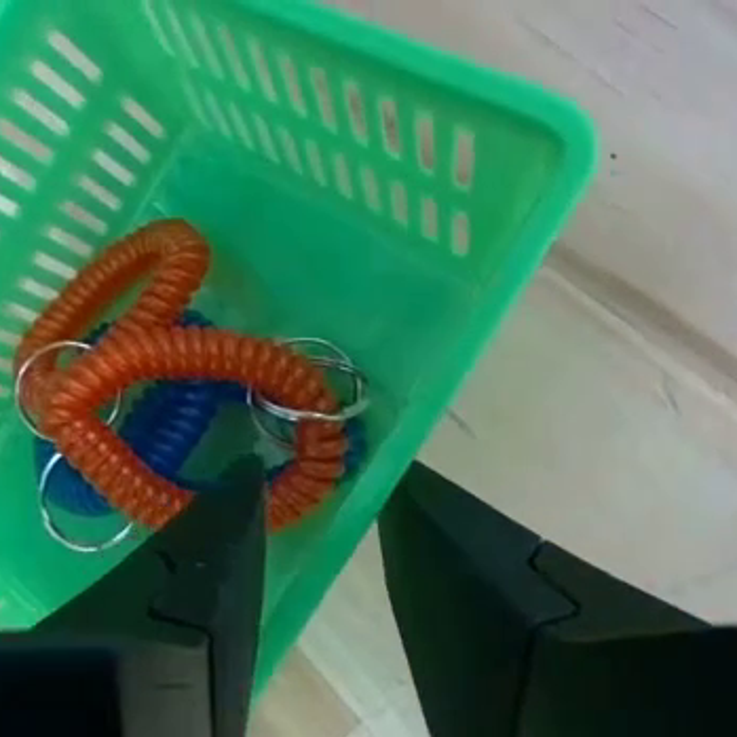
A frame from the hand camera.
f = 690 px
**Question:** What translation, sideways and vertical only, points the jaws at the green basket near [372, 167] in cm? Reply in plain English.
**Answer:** Translate 1.0 centimetres to the right and 4.6 centimetres up.

